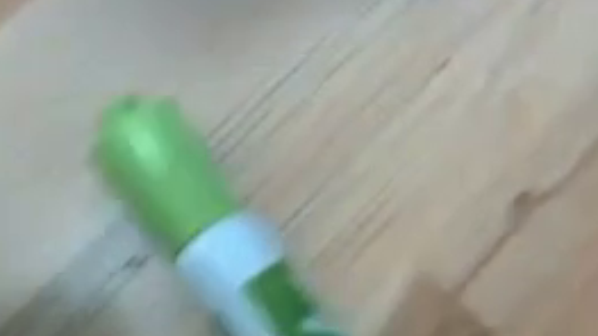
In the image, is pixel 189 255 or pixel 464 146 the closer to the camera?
pixel 189 255

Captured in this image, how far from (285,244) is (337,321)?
0.018 meters

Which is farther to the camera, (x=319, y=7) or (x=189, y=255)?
(x=319, y=7)

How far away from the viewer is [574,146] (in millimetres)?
148

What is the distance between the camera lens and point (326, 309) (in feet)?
0.451

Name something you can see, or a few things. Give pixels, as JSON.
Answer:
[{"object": "green marker", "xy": [273, 328]}]

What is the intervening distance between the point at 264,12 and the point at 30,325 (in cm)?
7.6

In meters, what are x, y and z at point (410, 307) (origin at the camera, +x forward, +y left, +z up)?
(0.139, -0.021, -0.027)

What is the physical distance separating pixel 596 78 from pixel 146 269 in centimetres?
9.8

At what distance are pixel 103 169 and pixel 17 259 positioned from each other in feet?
0.077

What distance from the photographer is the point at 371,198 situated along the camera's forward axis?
14.4cm

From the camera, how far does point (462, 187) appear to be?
0.145m

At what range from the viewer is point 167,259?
13.8cm

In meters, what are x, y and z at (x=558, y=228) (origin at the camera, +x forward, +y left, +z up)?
(0.144, -0.051, -0.012)

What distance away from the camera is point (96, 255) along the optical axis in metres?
0.138

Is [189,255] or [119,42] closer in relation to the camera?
[189,255]

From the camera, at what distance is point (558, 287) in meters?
0.141

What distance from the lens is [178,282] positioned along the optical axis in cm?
13.7
